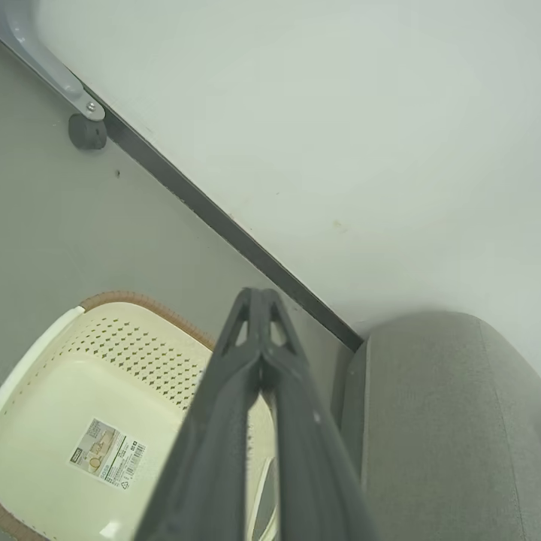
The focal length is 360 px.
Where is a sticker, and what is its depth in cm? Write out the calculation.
Position in the image: (108, 453)
Edge pixels: (80, 440), (137, 468)
Size in pixels = sqrt((137 - 80)**2 + (468 - 440)**2) = 64 px
True size ~ 8.3 cm
Distance from the camera = focal length * true size / size in pixels = 360 * 8.3 / 64 = 46.7 cm
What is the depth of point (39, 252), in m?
0.506
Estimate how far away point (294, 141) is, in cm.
60.8
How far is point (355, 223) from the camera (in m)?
0.683
